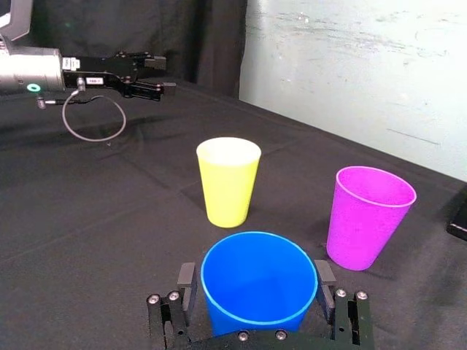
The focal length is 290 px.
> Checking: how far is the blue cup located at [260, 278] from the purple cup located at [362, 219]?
96 mm
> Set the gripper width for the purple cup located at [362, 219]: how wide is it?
55 mm
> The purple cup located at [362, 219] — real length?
95 mm
